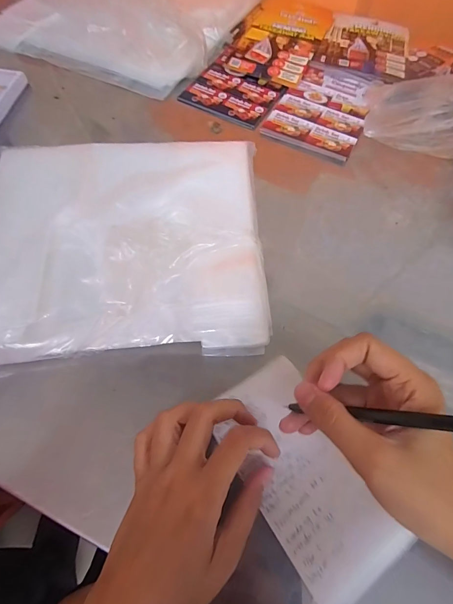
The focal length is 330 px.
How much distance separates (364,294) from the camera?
0.29 meters

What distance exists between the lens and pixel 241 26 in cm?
47.6

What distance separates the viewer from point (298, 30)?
1.542ft

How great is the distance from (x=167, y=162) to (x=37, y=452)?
661mm

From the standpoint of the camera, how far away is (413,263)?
12.10 inches

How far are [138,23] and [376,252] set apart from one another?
41.7 centimetres

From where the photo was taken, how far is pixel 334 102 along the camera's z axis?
16.34 inches

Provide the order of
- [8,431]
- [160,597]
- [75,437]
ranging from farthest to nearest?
[75,437], [8,431], [160,597]

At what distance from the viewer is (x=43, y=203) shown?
12.05 inches

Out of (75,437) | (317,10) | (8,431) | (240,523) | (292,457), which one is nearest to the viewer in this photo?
(240,523)

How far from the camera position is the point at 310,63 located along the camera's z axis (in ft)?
1.45

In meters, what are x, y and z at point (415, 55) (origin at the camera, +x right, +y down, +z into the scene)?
(0.273, -0.353, 0.459)

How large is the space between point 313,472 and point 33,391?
0.60 meters

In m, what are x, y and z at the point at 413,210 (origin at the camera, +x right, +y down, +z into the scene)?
(0.203, -0.099, 0.342)

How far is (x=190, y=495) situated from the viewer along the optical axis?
186mm

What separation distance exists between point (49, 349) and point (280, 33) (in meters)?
0.51

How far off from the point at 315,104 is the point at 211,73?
5.81 inches

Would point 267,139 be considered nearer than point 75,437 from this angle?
Yes

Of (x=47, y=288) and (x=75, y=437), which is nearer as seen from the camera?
(x=47, y=288)

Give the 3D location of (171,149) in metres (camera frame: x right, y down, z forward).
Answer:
(-0.053, -0.153, 0.334)

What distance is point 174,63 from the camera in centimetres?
42.7

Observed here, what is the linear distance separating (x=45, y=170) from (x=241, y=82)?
0.914 ft

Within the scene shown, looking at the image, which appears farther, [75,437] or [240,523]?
[75,437]
